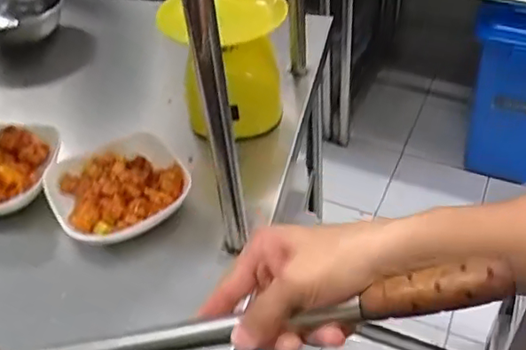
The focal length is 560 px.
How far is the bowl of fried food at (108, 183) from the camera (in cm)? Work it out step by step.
Opposite edges: (54, 215), (186, 165)
True size: about 17.0 cm
Size in the image = sqrt((186 - 54)^2 + (215 - 165)^2) = 141 px
Distance = focal length * true size / size in the image = 560 * 17.0 / 141 = 67.5 cm
